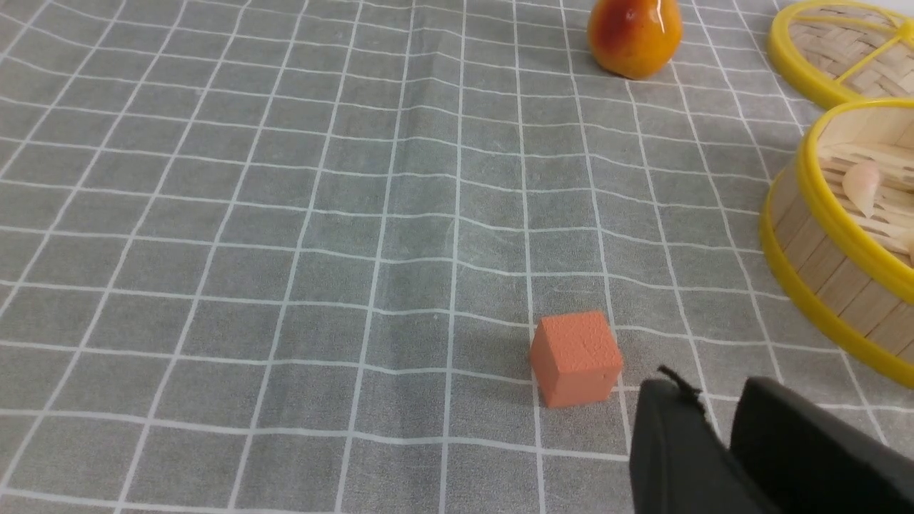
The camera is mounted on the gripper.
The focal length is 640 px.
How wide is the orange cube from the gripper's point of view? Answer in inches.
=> roughly 1.9 inches
